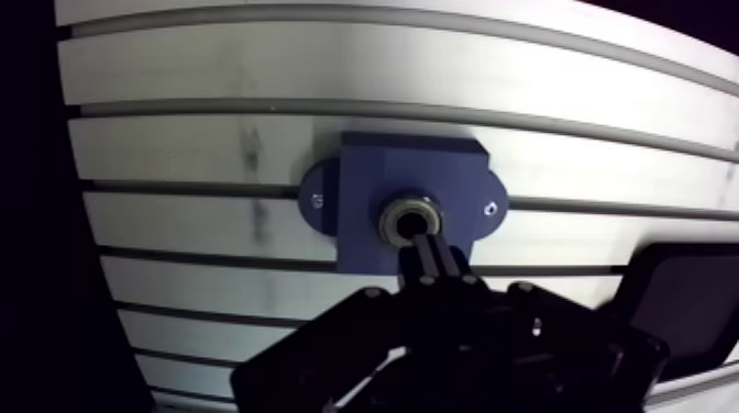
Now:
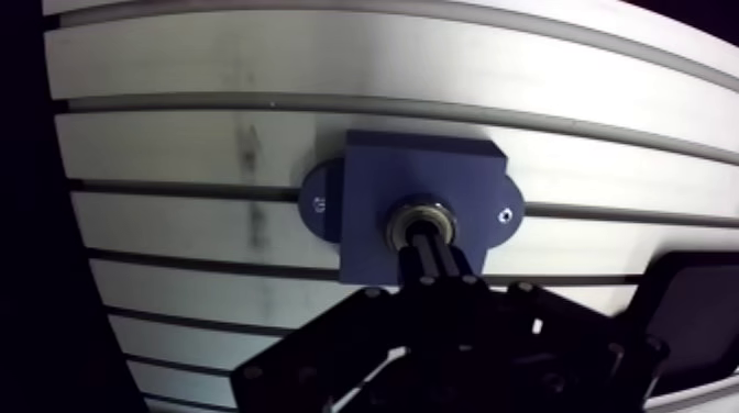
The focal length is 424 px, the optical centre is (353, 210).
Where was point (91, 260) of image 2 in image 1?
[102, 257]
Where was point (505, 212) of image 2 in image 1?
[490, 206]
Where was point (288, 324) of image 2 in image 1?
[291, 315]
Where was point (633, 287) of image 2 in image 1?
[619, 277]
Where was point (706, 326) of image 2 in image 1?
[694, 316]
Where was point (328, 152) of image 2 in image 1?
[324, 152]
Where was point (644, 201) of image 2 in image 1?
[626, 195]
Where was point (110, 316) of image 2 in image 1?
[119, 311]
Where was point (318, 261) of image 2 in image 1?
[317, 254]
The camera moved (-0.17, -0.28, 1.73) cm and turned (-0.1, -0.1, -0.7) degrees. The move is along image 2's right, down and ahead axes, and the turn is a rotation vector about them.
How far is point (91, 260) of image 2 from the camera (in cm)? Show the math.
Match in image 1: (102, 257)
Lens distortion: too large to triangulate
Estimated depth ≈ 24.5 cm
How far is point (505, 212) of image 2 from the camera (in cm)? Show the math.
Match in image 1: (490, 206)
Lens distortion: small
With the camera's turn undone = (490, 206) rotated by (0.1, 0.1, 0.7) degrees = (491, 207)
Shift in x = 491 - 505 = -14 px
Pixels from centre = 491 - 353 = 138 px
Depth = (focal length · move right - pixels from centre · move ahead) / shift = (424 · (-0.17) - 138 · 1.73) / (-14) = (-72.08 - 238.74) / (-14) = -310.82 / (-14) = 22.2 cm
